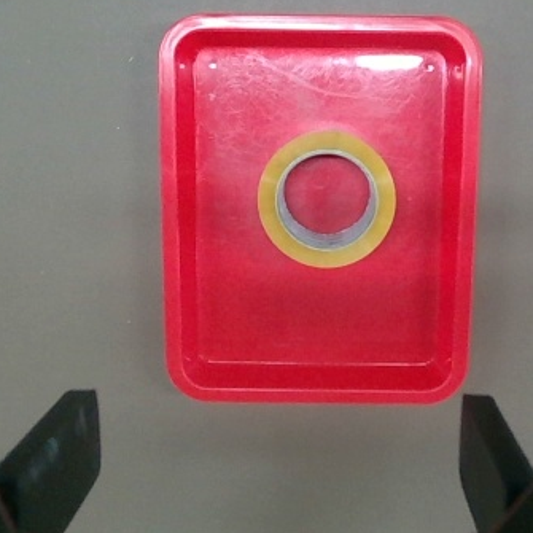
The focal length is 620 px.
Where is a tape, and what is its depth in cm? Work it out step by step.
Location: (317, 250)
Endpoints: (278, 151), (375, 247)
Apparent span = √((375 - 278)² + (247 - 151)²) = 136 px
Physical span ≈ 11.1 cm
Distance = focal length · physical span / apparent span = 620 · 11.1 / 136 = 50.6 cm
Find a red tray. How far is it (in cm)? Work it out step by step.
Location: (317, 282)
Endpoints: (319, 16), (319, 400)
Apparent span = 400 - 16 = 384 px
Physical span ≈ 32.8 cm
Distance = focal length · physical span / apparent span = 620 · 32.8 / 384 = 53.0 cm
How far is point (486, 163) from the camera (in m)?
0.54
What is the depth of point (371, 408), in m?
0.57
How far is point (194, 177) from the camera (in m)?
0.54
